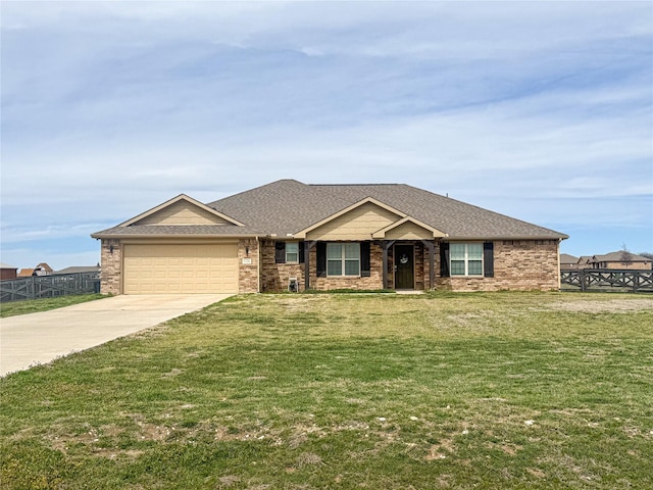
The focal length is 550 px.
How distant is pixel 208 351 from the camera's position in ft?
30.2

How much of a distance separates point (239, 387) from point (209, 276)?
1658 cm

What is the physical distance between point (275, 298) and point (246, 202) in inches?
362

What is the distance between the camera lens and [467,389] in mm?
6484

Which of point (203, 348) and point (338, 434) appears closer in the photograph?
point (338, 434)

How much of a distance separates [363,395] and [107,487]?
302 centimetres

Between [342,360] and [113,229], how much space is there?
17.4 m

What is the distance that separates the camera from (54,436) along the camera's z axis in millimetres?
5008

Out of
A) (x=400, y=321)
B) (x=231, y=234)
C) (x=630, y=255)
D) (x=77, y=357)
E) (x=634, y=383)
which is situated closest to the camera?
(x=634, y=383)

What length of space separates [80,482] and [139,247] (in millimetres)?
19767

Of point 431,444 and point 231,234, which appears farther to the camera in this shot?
point 231,234

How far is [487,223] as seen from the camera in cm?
2480

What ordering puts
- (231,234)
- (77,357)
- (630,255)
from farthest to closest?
1. (630,255)
2. (231,234)
3. (77,357)

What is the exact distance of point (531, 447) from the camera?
4637mm

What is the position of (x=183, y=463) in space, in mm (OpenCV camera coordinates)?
(-1158, 1767, 4406)

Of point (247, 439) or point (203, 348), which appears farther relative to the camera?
point (203, 348)

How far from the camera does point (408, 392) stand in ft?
20.9

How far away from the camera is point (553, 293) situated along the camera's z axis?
2267cm

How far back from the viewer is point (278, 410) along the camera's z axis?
221 inches

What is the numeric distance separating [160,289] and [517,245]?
50.6 ft

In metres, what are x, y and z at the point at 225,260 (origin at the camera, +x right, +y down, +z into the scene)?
(-4.23, 0.66, 22.94)

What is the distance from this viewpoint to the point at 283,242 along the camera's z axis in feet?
78.8

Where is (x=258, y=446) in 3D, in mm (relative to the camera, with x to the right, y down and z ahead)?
(-586, 1741, 4715)
